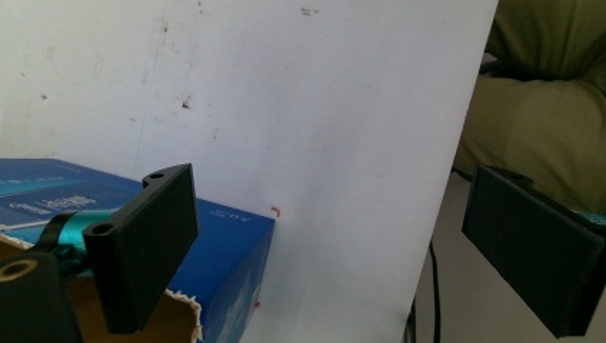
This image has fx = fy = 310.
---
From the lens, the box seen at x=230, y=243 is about 0.216 metres away.
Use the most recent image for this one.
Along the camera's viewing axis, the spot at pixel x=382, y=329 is 0.295 metres out.
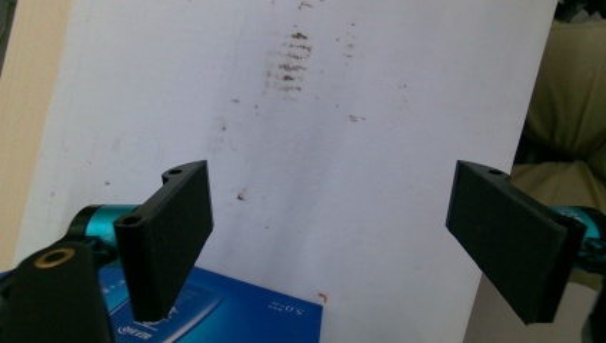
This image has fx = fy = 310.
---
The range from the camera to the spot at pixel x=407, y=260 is 0.313 metres.
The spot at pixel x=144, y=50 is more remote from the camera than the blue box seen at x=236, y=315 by 0.071 metres.
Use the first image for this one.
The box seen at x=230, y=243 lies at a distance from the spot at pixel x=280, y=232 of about 0.089 metres.
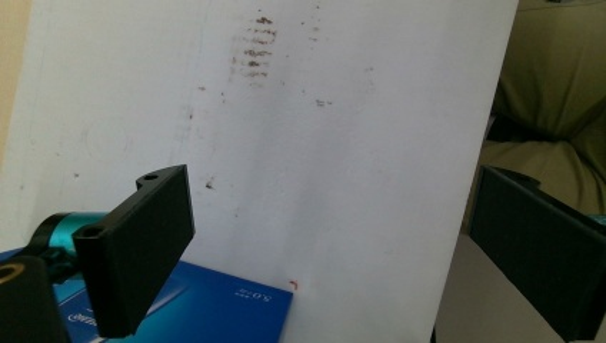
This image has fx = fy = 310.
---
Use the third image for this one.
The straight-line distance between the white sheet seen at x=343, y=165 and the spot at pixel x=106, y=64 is 0.279 metres.
